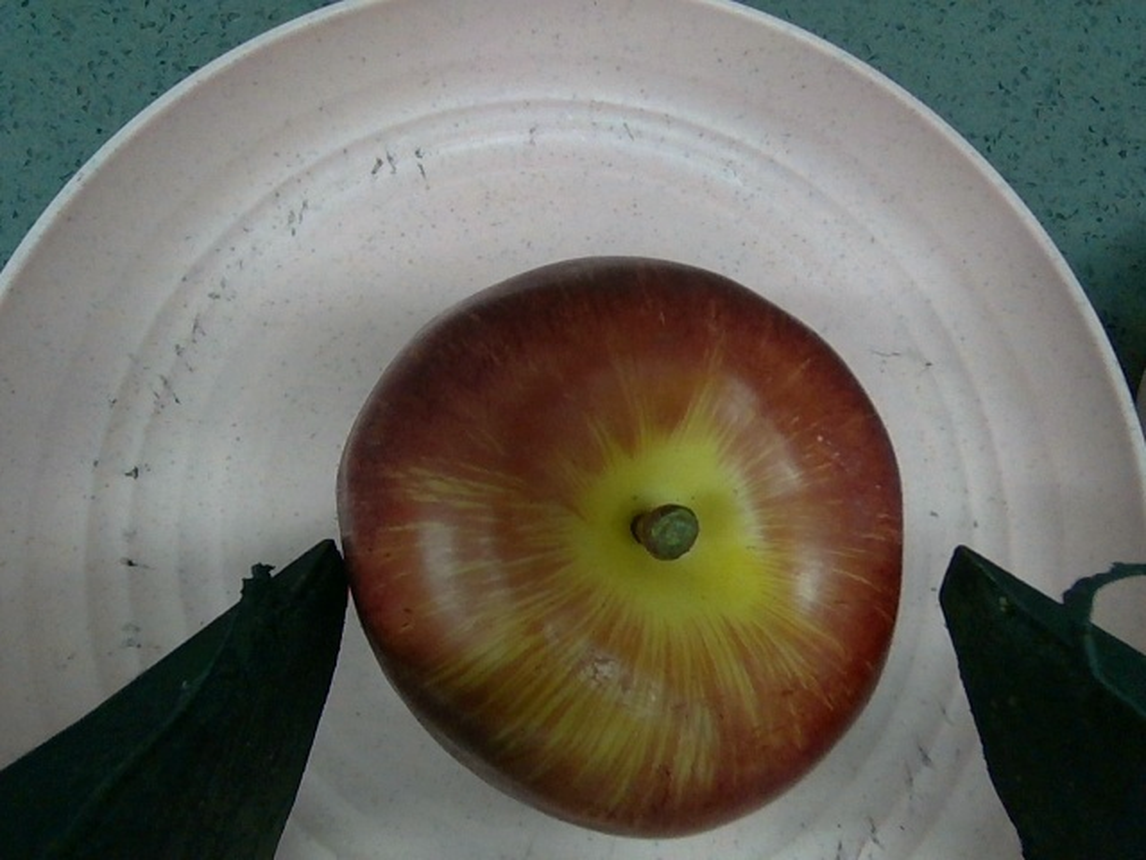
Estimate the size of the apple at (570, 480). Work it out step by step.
Physical size ≈ 7.0 cm
Endpoints: (422, 331), (832, 742)
Apparent size = √((832 - 422)² + (742 - 331)²) = 581 px
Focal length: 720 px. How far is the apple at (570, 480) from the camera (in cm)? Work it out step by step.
Distance = focal length · physical size / apparent size = 720 · 7.0 / 581 = 8.7 cm
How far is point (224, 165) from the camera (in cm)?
14.4
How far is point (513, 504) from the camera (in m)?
0.08
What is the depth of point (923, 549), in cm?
15.1
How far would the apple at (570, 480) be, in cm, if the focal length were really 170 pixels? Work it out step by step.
Distance = focal length · physical size / apparent size = 170 · 7.0 / 581 = 2.0 cm
